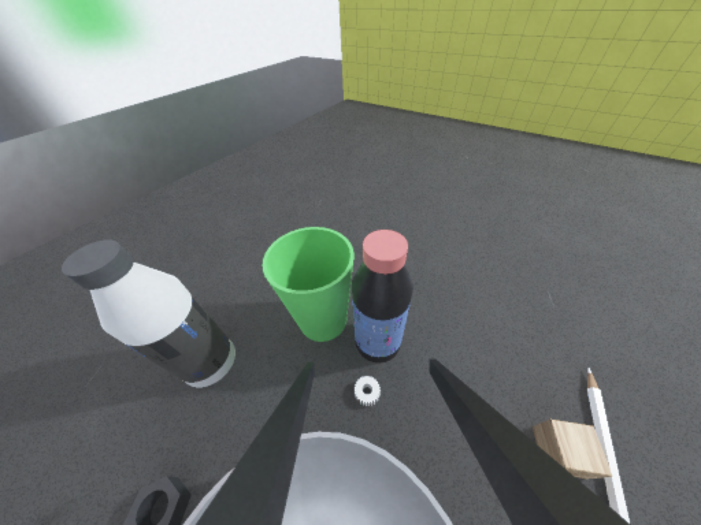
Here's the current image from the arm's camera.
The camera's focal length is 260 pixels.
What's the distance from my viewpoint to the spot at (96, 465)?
About 21.8 cm
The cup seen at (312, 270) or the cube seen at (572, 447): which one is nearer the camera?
The cube
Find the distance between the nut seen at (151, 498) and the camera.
About 19.5 cm
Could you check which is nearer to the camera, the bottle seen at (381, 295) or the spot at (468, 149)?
The bottle seen at (381, 295)
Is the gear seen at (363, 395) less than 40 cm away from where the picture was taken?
Yes
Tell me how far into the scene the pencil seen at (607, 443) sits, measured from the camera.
About 20.6 cm
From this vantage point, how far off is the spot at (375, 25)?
About 66.6 cm
